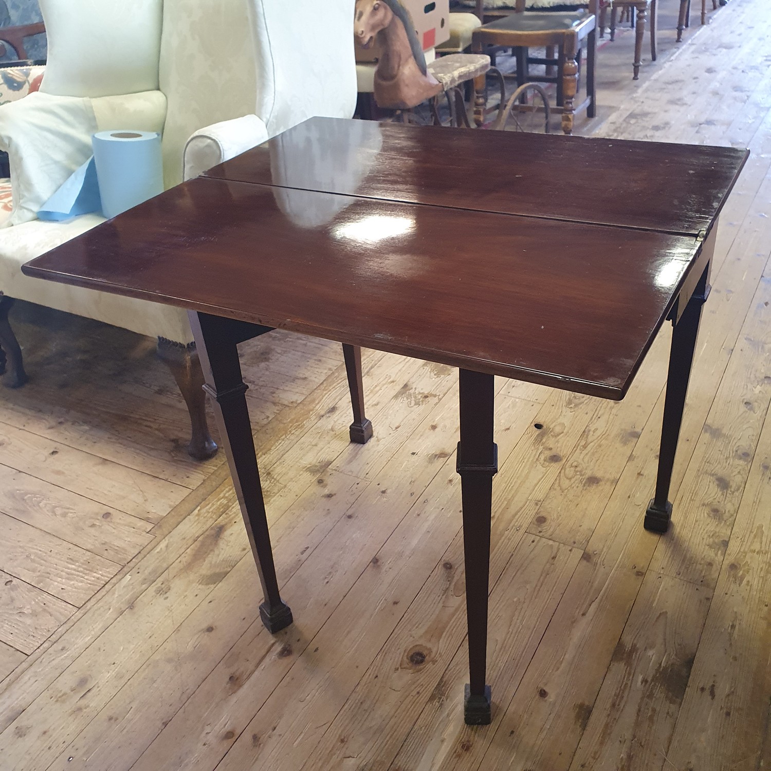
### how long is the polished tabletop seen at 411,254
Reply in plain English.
Lengthwise, the polished tabletop seen at 411,254 comes in at around 0.94m.

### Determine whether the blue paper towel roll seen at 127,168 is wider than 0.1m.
yes

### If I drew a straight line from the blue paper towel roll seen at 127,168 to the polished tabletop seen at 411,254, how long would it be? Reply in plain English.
The estimated distance from the polished tabletop seen at 411,254 to the blue paper towel roll seen at 127,168 is 0.92m.

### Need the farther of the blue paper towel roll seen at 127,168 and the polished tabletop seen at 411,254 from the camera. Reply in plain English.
When the blue paper towel roll seen at 127,168 and the polished tabletop seen at 411,254 are compared by camera distance, the farther is the blue paper towel roll.

